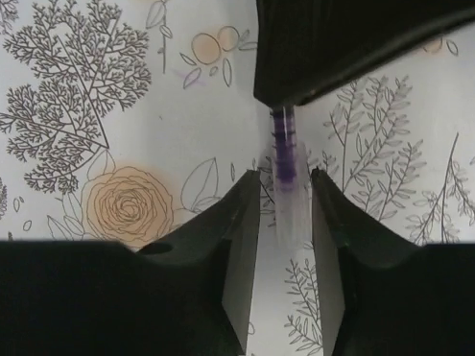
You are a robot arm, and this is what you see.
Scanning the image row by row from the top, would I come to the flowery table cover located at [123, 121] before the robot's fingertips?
Yes.
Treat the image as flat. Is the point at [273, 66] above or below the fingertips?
The point at [273, 66] appears above the fingertips in the image.
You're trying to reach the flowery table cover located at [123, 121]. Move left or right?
Looks like left.
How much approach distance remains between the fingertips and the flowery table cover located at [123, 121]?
2.2 centimetres in the pointing direction.
